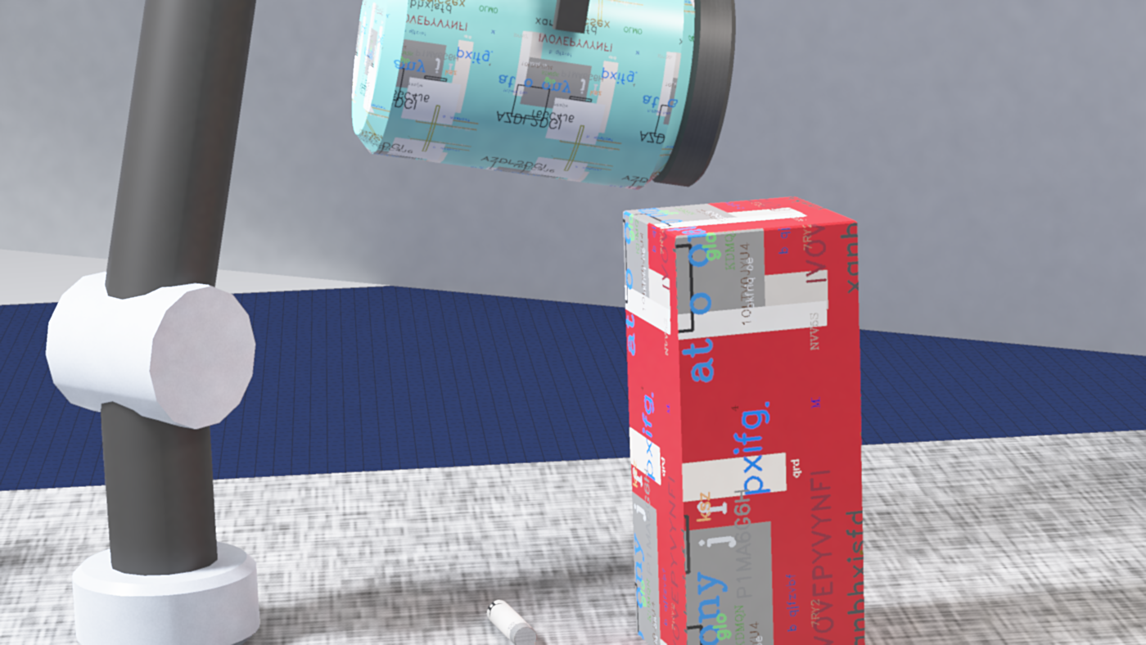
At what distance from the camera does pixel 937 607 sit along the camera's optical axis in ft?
4.552

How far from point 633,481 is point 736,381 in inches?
3.61

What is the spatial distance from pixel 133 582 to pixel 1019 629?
1.250 ft

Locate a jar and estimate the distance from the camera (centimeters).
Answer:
(547,87), 106.1 centimeters

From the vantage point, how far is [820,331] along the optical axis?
4.216 feet

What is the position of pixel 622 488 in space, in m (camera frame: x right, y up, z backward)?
(0.025, -0.085, -1.615)

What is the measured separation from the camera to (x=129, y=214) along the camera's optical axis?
1341mm

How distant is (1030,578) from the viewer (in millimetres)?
1428

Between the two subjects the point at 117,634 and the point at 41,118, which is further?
the point at 41,118

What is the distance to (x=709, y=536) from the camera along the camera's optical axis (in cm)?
128.7

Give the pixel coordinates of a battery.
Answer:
(511, 624)

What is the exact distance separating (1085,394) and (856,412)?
364.0 centimetres

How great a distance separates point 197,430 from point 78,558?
0.641 ft

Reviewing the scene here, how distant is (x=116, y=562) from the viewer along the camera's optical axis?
1.363 m

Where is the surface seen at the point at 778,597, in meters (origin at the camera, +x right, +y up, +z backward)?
(0.085, -0.114, -1.301)

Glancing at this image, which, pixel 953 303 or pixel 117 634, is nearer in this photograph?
pixel 117 634

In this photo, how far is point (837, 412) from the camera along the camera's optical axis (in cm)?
129.4

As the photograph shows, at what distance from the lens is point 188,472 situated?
1.351 m

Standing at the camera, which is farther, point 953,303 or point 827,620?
point 953,303
